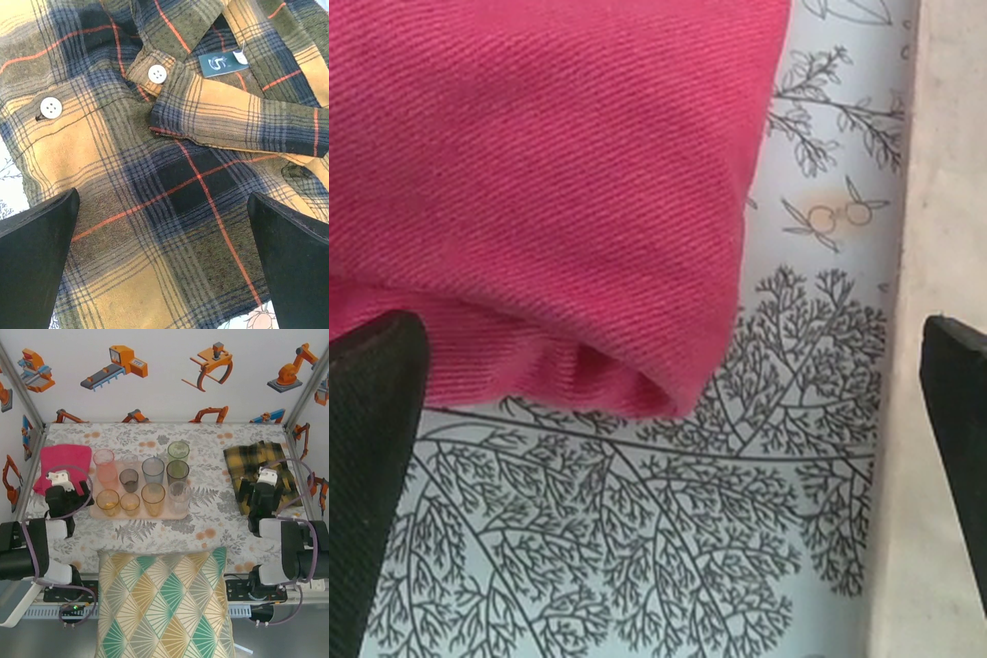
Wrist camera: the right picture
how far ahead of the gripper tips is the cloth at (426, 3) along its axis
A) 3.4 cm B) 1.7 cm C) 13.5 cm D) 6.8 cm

A

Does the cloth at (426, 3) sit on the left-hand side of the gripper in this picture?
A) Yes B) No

A

